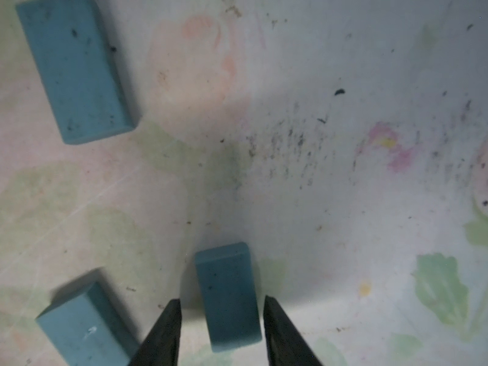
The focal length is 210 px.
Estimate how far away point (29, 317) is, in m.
0.096
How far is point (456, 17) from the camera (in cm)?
9.2
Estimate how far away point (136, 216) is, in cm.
9.3
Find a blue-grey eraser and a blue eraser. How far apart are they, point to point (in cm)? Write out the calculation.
Blue-grey eraser: pixel (83, 327), depth ≈ 9.0 cm
Blue eraser: pixel (63, 24), depth ≈ 7.1 cm
Offset in the image plane ≈ 10.9 cm
Depth offset = 9.0 − 7.1 = 1.9 cm
Total distance = √(offset in the image plane² + depth offset²) = √(10.9² + 1.9²) = 11.1 cm
